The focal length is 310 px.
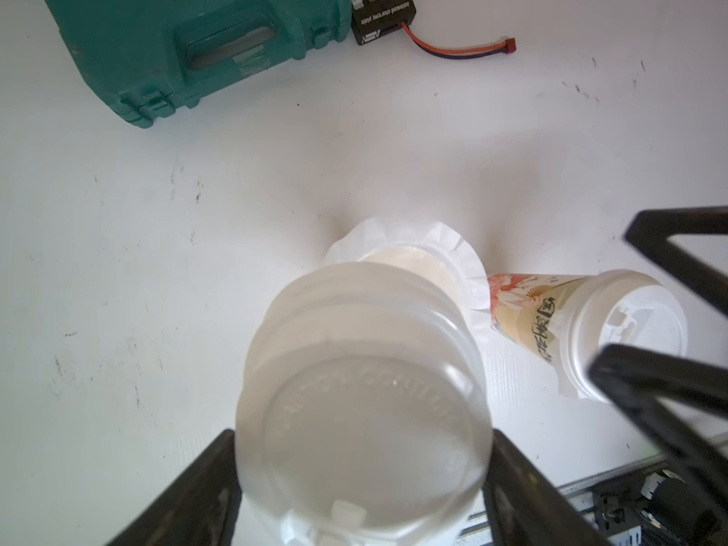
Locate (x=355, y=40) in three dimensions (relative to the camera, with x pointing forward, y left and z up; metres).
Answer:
(0.332, 0.010, 0.237)

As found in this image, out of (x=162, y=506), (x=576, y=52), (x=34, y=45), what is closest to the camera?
(x=162, y=506)

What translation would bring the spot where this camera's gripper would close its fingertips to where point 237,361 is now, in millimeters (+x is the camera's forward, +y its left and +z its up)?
(244, 141, -42)

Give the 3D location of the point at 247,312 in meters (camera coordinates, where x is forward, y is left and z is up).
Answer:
(0.337, 0.129, -0.041)

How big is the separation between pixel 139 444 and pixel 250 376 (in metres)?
0.356

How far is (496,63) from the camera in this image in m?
0.359

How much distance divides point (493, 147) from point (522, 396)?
0.298 meters

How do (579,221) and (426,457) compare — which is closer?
(426,457)

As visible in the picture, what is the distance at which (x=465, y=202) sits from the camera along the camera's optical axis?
14.39 inches

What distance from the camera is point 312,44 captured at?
307 mm

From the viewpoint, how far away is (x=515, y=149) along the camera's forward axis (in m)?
0.370

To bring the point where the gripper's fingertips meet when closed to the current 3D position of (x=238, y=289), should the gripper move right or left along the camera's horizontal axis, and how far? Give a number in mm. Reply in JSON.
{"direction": "left", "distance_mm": 137}

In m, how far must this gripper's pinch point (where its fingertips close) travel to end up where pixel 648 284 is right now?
0.221

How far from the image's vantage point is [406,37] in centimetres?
34.0

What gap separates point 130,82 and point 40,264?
0.649 ft

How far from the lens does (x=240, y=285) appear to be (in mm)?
333

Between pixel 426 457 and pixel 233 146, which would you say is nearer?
pixel 426 457

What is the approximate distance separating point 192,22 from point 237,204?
14.8 centimetres

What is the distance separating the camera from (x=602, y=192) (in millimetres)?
394

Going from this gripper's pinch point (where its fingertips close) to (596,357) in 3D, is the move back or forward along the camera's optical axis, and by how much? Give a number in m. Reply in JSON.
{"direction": "forward", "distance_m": 0.024}

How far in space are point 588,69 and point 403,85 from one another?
0.240 meters

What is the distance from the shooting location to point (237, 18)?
271 mm

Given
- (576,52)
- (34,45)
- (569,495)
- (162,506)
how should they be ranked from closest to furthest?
1. (162,506)
2. (34,45)
3. (576,52)
4. (569,495)

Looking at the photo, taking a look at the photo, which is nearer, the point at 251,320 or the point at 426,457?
the point at 426,457

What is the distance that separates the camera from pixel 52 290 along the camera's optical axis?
0.307m

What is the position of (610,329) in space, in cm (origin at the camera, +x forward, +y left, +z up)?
(19.9, -16.1, -3.4)

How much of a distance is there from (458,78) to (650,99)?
0.870ft
